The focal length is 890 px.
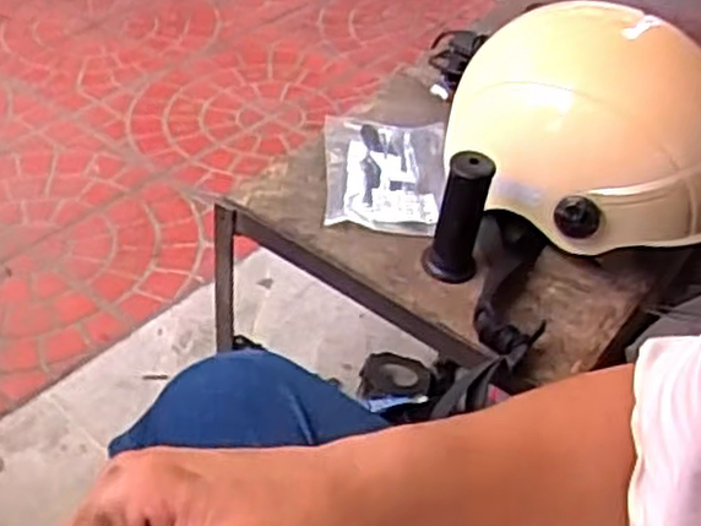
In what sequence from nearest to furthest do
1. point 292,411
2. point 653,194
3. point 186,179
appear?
point 292,411, point 653,194, point 186,179

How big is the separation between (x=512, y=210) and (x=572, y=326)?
0.111 metres

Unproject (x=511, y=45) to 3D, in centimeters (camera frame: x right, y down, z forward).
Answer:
(13.9, -18.7, 77.4)

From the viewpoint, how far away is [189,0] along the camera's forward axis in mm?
1886

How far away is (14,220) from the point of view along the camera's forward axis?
1.306 metres

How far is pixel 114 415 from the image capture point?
1.024m

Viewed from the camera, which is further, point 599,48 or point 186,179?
point 186,179

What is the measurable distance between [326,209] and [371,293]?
0.335ft

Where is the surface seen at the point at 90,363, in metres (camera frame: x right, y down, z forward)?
(-0.322, 0.124, 1.089)

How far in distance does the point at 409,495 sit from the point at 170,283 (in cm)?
87.7

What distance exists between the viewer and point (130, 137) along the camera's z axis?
58.26 inches

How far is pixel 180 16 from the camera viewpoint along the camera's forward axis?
1822 millimetres

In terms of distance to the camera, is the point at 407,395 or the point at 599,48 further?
the point at 407,395

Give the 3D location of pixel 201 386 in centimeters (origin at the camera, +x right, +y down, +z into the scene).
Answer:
(-9.6, 8.0, 57.0)

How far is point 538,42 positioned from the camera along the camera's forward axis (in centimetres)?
77.4

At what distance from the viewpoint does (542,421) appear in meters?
0.440

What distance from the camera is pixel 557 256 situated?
0.777m

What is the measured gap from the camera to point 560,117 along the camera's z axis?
2.451ft

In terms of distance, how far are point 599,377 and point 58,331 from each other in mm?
822

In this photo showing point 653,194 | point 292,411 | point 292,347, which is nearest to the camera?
point 292,411

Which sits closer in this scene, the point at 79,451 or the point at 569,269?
the point at 569,269

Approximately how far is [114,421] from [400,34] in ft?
3.613

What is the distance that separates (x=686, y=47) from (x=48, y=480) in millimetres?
789
